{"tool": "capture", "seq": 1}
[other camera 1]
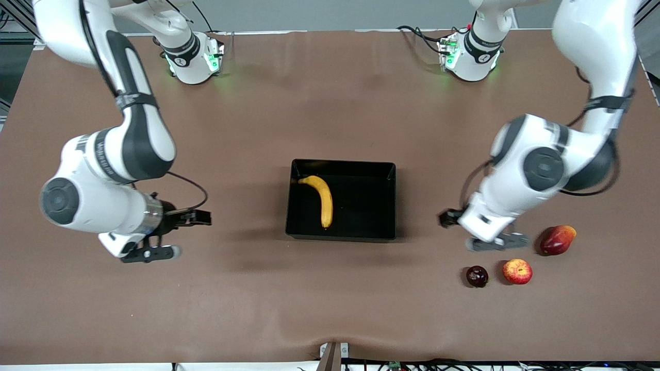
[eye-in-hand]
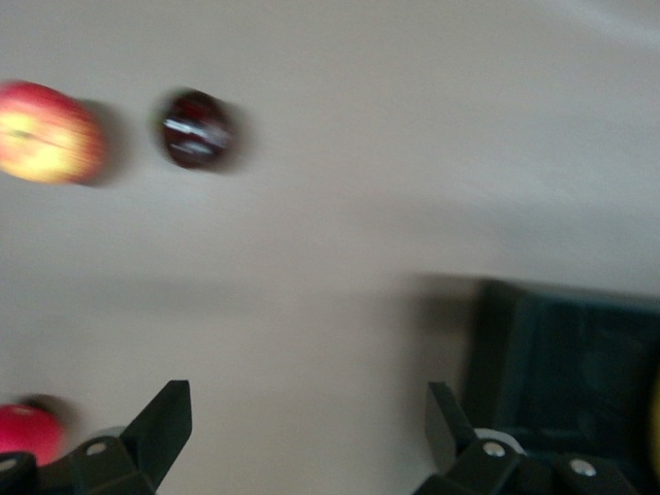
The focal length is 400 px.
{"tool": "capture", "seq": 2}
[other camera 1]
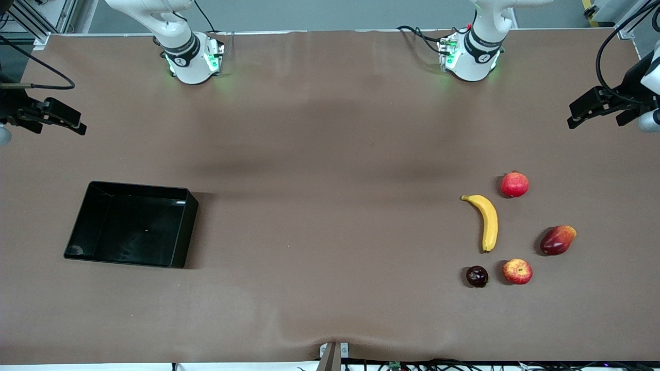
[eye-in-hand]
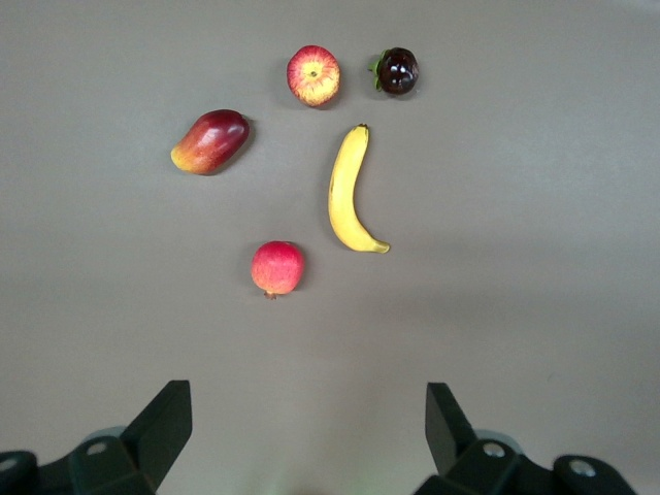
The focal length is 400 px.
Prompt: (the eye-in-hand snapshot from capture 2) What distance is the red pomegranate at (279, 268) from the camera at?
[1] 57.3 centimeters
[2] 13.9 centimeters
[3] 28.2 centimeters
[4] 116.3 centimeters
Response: [1]

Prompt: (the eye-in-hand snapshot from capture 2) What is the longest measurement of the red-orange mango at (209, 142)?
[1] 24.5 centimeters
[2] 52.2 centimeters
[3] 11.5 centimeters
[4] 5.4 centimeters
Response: [3]

